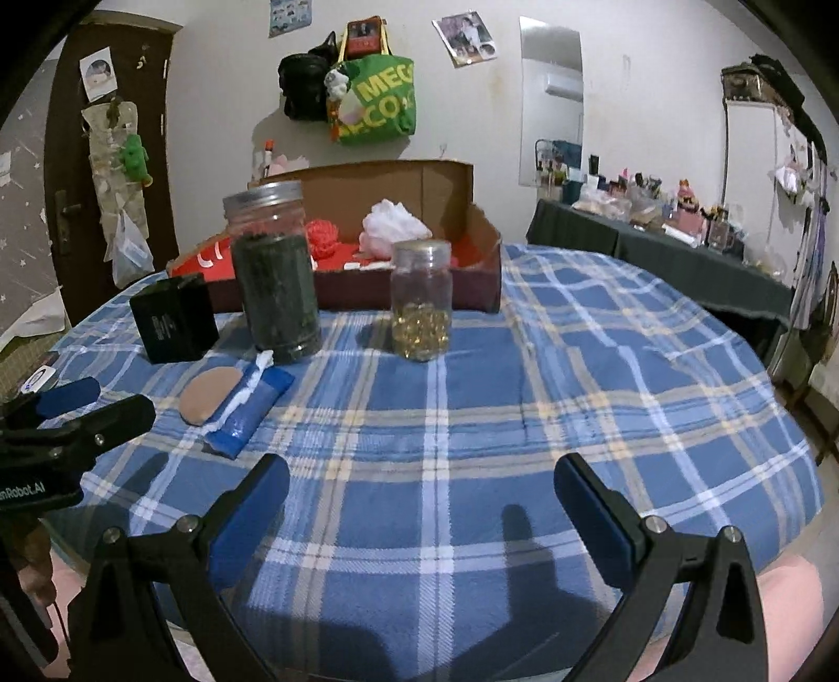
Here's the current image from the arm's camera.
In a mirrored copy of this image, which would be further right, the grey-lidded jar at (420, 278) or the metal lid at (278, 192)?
the metal lid
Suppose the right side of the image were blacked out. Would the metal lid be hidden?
no
